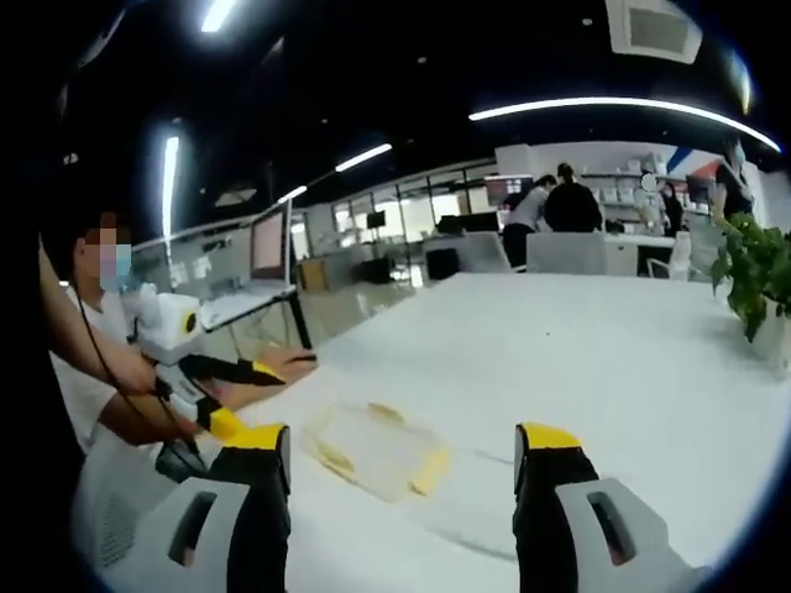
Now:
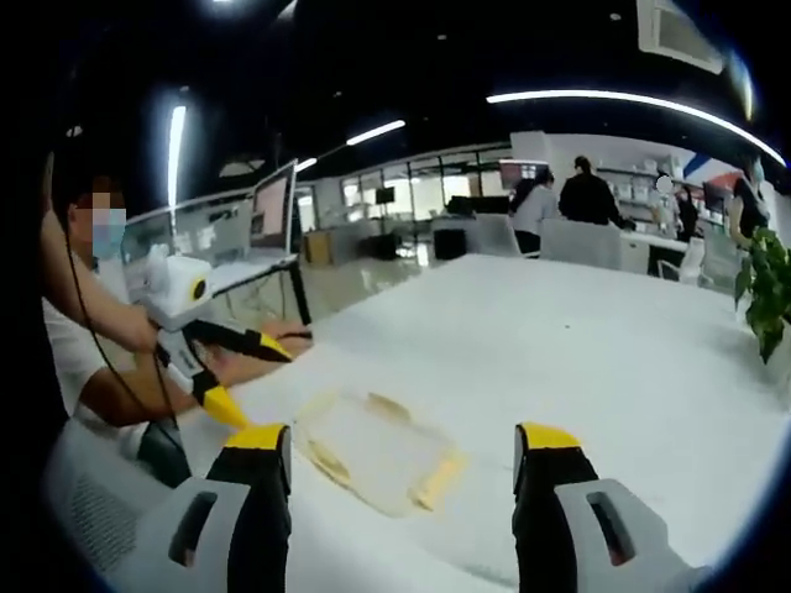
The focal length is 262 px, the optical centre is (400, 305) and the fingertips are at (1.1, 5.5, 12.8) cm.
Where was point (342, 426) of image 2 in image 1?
[346, 431]
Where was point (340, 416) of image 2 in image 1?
[342, 424]
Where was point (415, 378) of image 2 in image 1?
[409, 389]
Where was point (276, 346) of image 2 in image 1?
[271, 371]
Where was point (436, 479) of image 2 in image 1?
[429, 470]
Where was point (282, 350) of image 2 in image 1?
[276, 374]
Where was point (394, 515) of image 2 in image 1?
[392, 500]
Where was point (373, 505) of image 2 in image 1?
[374, 493]
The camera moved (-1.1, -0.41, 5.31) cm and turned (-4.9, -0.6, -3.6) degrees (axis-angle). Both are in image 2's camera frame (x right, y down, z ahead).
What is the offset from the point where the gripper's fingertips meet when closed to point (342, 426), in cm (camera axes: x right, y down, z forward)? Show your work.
Same point in image 1: (346, 431)
Lens distortion: too large to triangulate
Depth by eye ≈ 28.4 cm
Right of the camera ≈ -6.8 cm
Down from the camera ≈ 14.6 cm
Offset = (right, down, depth) - fingertips = (-6.8, 14.6, 28.4) - (1.1, 5.5, 12.8) = (-7.9, 9.1, 15.6) cm
Is that point where the fingertips would close? no
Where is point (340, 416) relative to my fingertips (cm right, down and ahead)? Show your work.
Same point in image 1: (342, 424)
Lens distortion: too large to triangulate
Depth by eye ≈ 30.0 cm
Right of the camera ≈ -7.4 cm
Down from the camera ≈ 14.0 cm
Offset = (right, down, depth) - fingertips = (-7.4, 14.0, 30.0) - (1.1, 5.5, 12.8) = (-8.5, 8.5, 17.2) cm
Is that point where the fingertips would close? no
